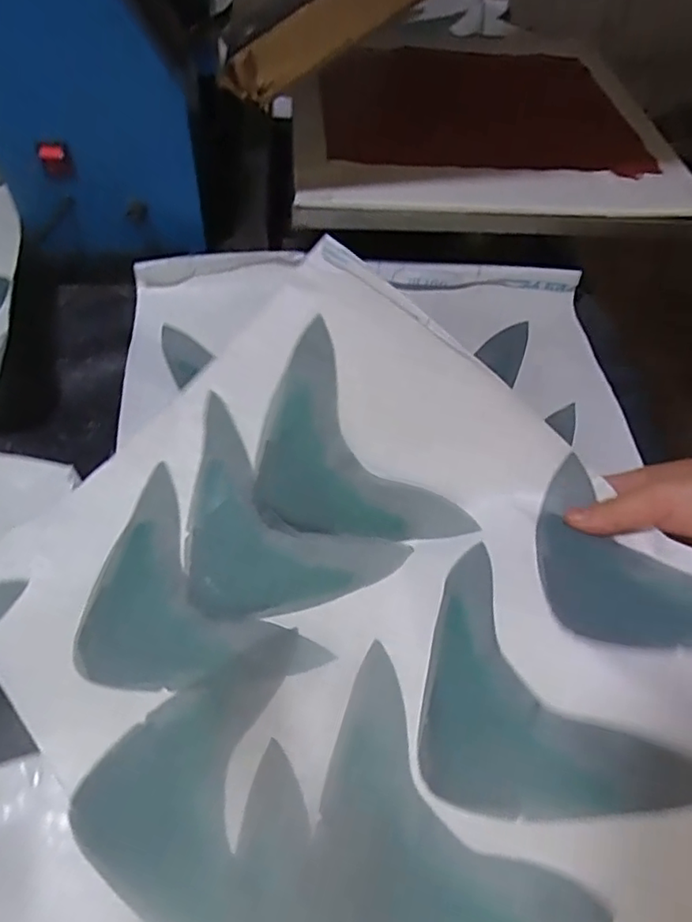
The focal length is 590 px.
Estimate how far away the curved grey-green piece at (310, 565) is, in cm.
41.5
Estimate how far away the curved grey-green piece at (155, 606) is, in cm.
38.9
